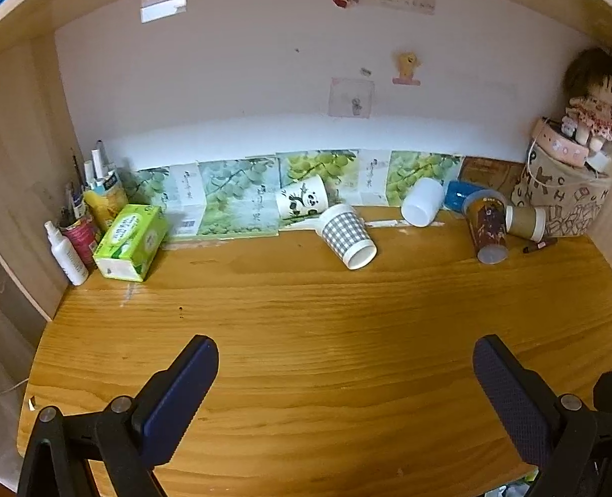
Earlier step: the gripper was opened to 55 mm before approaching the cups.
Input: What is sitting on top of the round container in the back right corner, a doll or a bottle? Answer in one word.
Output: Doll
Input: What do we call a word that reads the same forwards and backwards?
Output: A word that reads the same in both directions is called a palindrome.
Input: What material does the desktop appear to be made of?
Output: The desktop appears to be made of wood.
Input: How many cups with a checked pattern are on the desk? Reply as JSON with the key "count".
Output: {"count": 1}
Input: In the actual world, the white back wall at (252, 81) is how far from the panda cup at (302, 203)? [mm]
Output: 228 millimeters or so.
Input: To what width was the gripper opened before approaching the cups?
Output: 55 mm
